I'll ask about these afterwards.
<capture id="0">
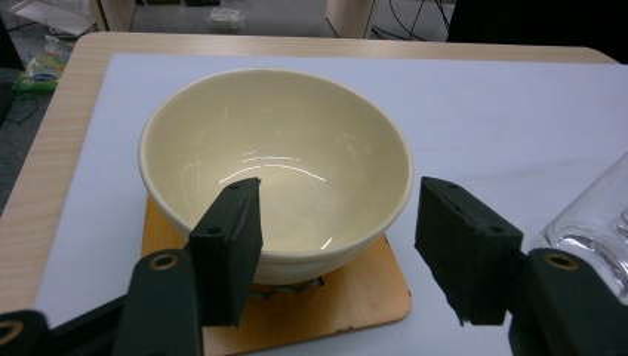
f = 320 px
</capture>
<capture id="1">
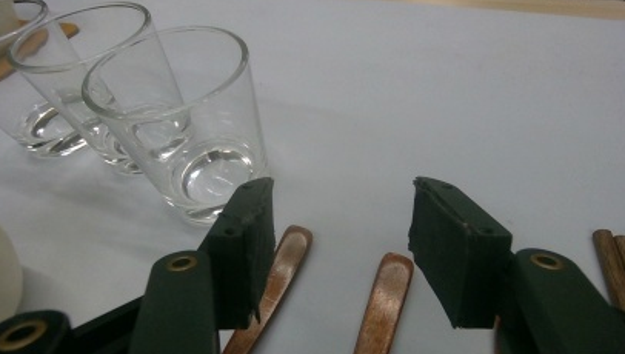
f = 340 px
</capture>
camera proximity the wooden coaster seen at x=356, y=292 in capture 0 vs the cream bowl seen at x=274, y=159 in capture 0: The wooden coaster
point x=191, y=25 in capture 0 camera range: 177.0 cm
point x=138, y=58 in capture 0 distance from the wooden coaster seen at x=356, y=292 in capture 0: 27.9 cm
